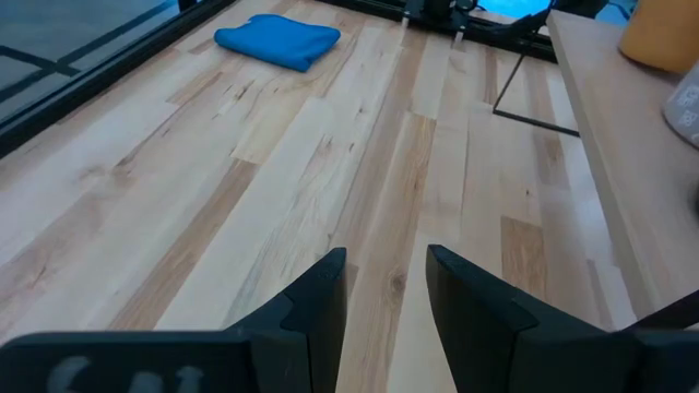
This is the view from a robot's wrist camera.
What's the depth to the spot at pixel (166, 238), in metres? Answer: About 0.308 m
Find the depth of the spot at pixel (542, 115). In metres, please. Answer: About 0.544 m
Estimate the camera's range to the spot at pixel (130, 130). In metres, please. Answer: About 0.387 m
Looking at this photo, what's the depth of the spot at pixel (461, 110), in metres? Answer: About 0.516 m
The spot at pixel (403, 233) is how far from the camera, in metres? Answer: About 0.353 m
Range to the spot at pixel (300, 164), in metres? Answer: About 0.394 m
